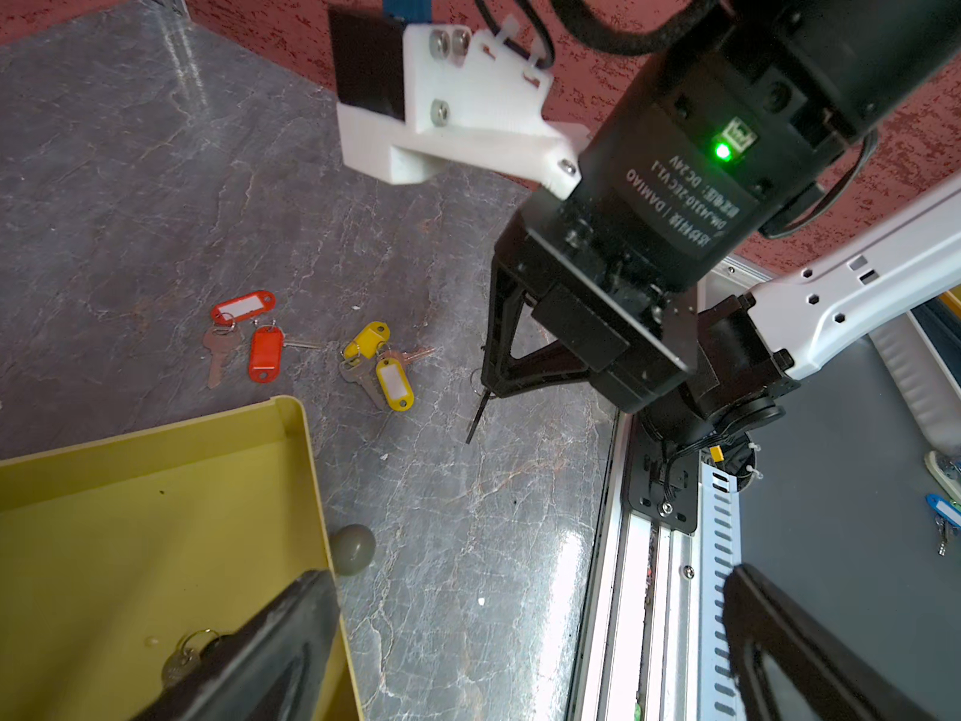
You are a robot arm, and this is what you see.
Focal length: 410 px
Q: Work out how far left or right the open yellow drawer at x=110, y=530 is from the claw. In centimeters, please. Answer in a sentence.
A: It's 25.8 centimeters left.
Q: Along the gripper's pointing direction, would the open yellow drawer at x=110, y=530 lie beyond a 30 centimeters advance?
A: no
